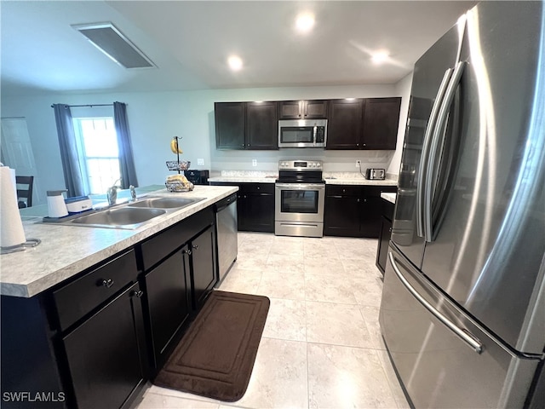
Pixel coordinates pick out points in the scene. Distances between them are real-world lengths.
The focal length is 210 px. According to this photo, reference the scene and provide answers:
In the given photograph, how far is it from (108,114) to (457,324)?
18.5 ft

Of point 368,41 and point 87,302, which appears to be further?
point 368,41

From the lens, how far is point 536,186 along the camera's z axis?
580 millimetres

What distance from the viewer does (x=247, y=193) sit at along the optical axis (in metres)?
3.59

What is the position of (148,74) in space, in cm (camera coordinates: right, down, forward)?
(-201, -211, 347)

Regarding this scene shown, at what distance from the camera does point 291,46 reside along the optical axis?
2406 millimetres

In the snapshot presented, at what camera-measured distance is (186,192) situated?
2.07 meters

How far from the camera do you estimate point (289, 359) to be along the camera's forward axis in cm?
142

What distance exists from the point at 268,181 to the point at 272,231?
2.81 feet

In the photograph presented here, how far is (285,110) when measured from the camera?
11.4ft

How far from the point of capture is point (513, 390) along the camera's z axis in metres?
0.64

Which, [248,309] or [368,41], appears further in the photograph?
[368,41]

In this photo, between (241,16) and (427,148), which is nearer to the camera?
(427,148)

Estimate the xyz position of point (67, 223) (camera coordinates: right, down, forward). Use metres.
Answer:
(-1.10, 0.10, 1.15)

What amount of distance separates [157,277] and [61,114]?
500cm

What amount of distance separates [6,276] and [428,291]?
1.58 meters

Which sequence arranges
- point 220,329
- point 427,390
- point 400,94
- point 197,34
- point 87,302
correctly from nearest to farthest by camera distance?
point 87,302 → point 427,390 → point 220,329 → point 197,34 → point 400,94

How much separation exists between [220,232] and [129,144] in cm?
341

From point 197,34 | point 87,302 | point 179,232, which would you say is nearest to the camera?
point 87,302

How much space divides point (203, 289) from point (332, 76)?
338cm

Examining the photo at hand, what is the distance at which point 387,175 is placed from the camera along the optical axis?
3691 mm

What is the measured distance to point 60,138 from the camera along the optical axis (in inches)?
165

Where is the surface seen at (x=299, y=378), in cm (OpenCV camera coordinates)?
(16, 105, 129)
